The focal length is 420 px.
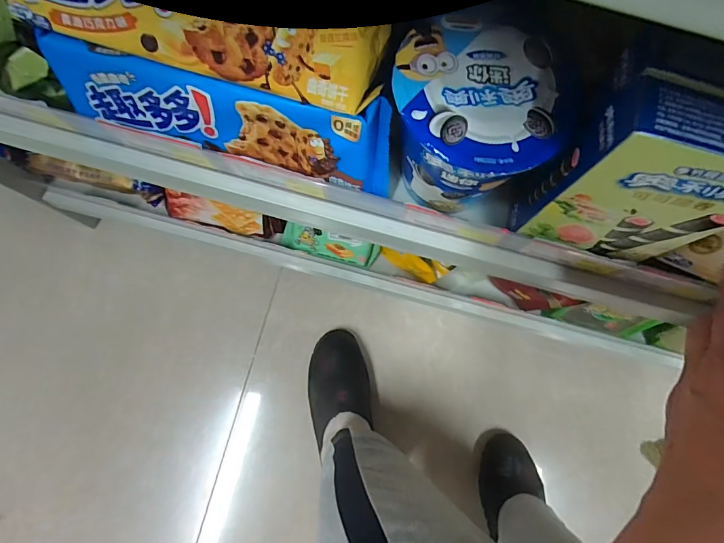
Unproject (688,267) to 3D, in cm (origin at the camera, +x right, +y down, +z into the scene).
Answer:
(21.7, -0.3, 27.2)

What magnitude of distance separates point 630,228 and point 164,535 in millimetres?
732

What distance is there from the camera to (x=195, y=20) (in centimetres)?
22.9

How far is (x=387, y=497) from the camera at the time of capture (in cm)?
33.9

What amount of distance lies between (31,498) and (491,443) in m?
0.716

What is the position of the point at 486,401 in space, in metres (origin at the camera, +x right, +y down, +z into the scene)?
(0.203, 0.210, 0.677)

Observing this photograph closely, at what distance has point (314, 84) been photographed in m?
0.233

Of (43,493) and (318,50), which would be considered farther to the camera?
(43,493)

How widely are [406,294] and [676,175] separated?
1.325 feet

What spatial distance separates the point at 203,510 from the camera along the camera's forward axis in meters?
0.651

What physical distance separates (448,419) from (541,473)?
0.161 m

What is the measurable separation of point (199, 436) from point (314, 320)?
0.248m

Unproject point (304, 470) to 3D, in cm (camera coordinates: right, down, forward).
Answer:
(-8.9, 31.2, 66.8)

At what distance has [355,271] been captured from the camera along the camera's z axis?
56.7 cm

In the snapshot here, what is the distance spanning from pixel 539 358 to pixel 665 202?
51.5 cm

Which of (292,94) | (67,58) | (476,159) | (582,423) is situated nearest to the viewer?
(476,159)

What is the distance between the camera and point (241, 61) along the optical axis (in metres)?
0.235

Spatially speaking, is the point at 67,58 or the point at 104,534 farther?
the point at 104,534

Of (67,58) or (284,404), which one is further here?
(284,404)

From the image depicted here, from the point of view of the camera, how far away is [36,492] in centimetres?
68.4

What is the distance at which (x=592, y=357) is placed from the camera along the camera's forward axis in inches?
25.34

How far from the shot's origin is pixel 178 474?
661mm

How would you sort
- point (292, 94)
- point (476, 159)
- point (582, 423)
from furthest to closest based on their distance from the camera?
point (582, 423)
point (292, 94)
point (476, 159)
